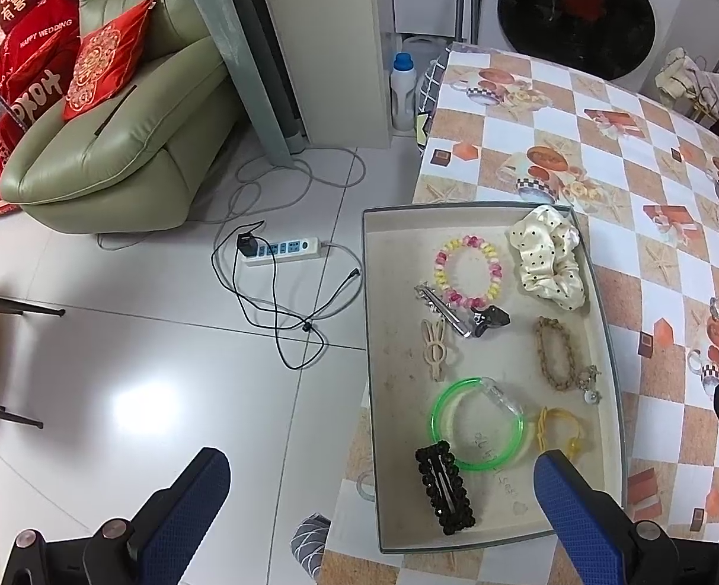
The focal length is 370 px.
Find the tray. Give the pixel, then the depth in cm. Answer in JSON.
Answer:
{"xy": [604, 356], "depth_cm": 26.8}

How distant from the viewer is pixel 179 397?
0.91 m

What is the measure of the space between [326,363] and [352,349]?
0.250 ft

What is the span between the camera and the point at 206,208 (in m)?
1.16

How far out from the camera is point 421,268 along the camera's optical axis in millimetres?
341

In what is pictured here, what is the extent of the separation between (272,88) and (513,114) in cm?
74.0

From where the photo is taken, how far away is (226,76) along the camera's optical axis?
832mm

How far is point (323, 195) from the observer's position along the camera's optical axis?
1114 mm

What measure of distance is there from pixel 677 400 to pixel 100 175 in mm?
1141

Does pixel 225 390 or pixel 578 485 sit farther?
pixel 225 390

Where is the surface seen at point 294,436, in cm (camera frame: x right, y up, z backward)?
(-16.4, -34.9, -84.0)

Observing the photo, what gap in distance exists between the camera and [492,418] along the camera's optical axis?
27.7 cm

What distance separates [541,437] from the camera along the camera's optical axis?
0.860ft

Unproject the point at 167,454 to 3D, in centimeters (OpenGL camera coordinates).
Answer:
(-55.0, -43.1, -85.2)

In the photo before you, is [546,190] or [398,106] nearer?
[546,190]

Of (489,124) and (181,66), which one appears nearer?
(489,124)

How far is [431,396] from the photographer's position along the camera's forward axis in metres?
0.29

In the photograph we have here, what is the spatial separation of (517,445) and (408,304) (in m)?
0.16
